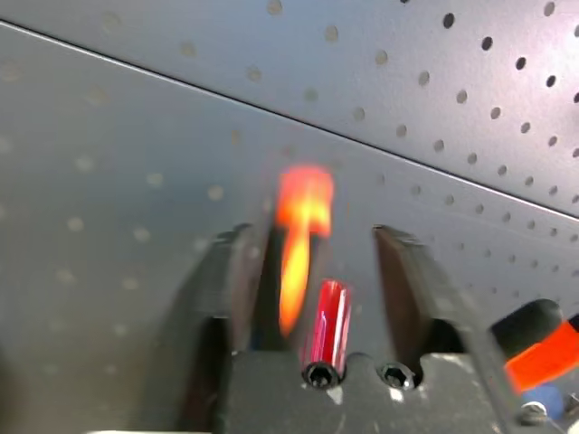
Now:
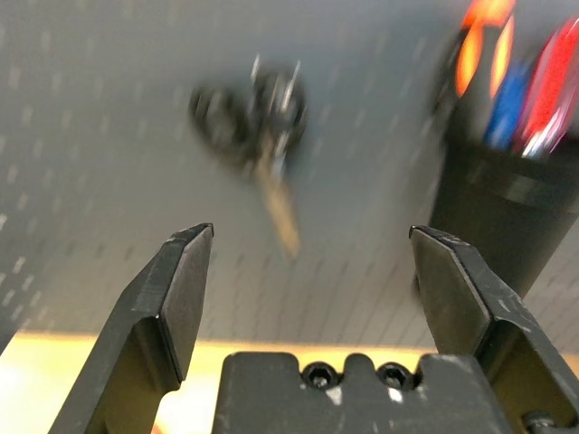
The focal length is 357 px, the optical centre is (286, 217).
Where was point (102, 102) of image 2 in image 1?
out of view
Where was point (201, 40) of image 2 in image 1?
out of view
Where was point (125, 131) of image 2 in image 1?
out of view
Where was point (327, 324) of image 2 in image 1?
out of view
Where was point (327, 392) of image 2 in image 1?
on the gripper
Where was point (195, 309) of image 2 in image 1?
on the gripper
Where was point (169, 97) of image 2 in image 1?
out of view
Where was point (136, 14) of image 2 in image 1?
out of view
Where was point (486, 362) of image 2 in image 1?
on the gripper
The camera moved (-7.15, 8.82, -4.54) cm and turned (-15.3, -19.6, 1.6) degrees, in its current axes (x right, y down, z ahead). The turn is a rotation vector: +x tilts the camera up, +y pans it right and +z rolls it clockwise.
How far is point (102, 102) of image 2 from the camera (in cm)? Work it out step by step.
Same point in image 1: out of view, so can't triangulate
Estimated depth ≈ 22.7 cm
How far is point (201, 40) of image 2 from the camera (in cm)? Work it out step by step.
Same point in image 1: out of view, so can't triangulate
Estimated depth ≈ 20.7 cm
